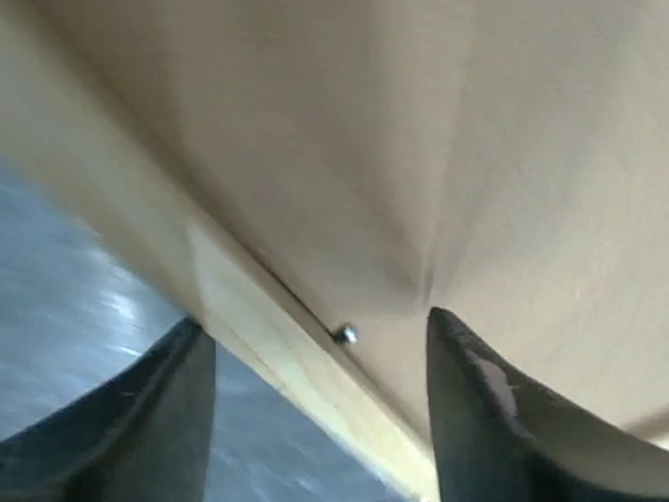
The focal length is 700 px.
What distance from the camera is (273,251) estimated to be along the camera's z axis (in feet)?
0.46

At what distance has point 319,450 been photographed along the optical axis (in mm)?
215

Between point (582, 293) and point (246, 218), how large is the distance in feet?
0.29

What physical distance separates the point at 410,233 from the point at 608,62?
0.05 m

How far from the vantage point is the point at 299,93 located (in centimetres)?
11.3

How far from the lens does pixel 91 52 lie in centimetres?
10.2

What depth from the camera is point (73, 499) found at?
0.07m

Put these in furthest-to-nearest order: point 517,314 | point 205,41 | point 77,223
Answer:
point 517,314
point 77,223
point 205,41

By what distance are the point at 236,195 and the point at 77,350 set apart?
57 millimetres

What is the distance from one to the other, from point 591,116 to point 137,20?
0.08 meters

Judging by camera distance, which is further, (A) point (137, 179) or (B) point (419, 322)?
(B) point (419, 322)

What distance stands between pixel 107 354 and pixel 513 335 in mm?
99

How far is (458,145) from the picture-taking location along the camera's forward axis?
0.418ft

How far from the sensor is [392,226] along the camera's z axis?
14.1cm

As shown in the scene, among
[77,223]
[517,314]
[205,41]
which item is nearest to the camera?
[205,41]

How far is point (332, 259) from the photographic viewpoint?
0.476 feet

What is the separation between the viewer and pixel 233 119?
11.5 centimetres

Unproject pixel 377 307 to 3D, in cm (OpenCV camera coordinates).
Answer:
(1.0, 1.3, 16.1)

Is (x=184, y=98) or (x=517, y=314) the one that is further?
(x=517, y=314)

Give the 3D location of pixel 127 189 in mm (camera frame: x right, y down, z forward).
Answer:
(-35, -11, 119)

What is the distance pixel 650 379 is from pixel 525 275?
8.3cm

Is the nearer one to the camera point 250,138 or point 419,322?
point 250,138

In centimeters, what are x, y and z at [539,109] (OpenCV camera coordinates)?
(3.7, -2.5, 12.5)
